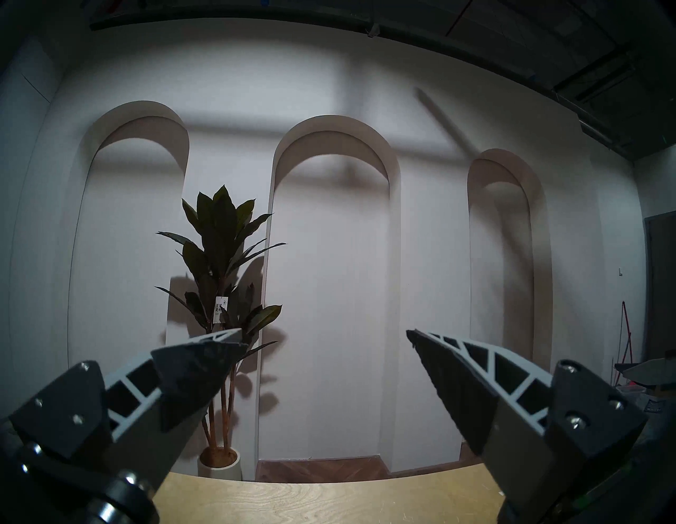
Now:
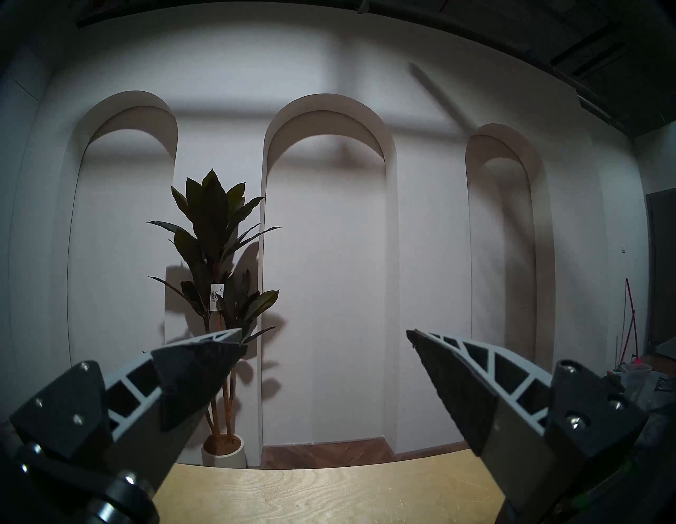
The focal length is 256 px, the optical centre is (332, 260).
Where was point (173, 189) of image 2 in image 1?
[184, 202]
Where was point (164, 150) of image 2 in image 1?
[174, 162]
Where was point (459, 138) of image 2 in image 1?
[462, 162]
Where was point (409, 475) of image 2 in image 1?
[412, 490]
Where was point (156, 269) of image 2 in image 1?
[161, 279]
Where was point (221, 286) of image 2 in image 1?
[225, 299]
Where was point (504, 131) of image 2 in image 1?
[506, 156]
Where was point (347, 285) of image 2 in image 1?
[348, 302]
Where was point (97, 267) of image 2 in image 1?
[100, 273]
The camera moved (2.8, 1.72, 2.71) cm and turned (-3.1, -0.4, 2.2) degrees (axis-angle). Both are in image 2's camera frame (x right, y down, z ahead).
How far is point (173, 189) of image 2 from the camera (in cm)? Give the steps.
Same point in image 1: (184, 202)
Lens distortion: too large to triangulate
Depth ≈ 103.9 cm
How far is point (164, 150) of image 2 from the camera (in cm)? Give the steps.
Same point in image 1: (174, 162)
Lens distortion: too large to triangulate
Depth ≈ 149.1 cm
